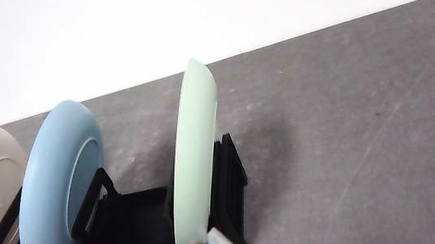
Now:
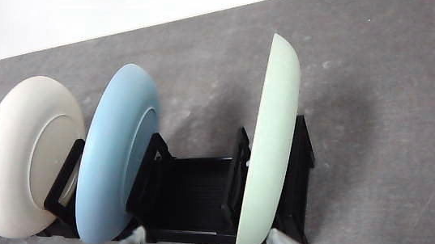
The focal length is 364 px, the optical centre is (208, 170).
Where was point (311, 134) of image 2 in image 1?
[242, 159]
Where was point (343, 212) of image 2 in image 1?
[275, 216]
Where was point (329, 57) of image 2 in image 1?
[251, 101]
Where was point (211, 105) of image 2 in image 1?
[154, 150]
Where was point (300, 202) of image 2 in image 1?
[236, 208]
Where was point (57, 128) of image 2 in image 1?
[3, 172]
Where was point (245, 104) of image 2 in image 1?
hidden
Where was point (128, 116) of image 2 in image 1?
[70, 138]
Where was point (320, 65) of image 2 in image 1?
[244, 108]
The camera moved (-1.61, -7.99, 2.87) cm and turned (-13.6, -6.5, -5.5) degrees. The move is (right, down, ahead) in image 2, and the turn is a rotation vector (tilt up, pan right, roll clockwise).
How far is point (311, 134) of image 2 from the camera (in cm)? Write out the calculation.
In image 1: (242, 159)
Lens distortion: small
Without the rotation = (242, 159) rotated by (13.6, 6.5, 5.5) degrees = (292, 75)
Parallax in y = 75 - 134 = -59 px
Pixels from centre = 75 - 170 = -95 px
Depth = (focal length × move down - pixels from centre × move ahead) / parallax = (364 × (-7.99) - (-95) × 2.87) / (-59) = (-2908.36 - (-272.65)) / (-59) = -2635.71 / (-59) = 44.7 cm
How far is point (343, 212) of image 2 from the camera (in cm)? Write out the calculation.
In image 1: (275, 216)
Lens distortion: small
Without the rotation = (275, 216) rotated by (13.6, 6.5, 5.5) degrees = (318, 138)
Parallax in y = 138 - 212 = -74 px
Pixels from centre = 138 - 170 = -32 px
Depth = (focal length × move down - pixels from centre × move ahead) / parallax = (364 × (-7.99) - (-32) × 2.87) / (-74) = (-2908.36 - (-91.84)) / (-74) = -2816.52 / (-74) = 38.1 cm
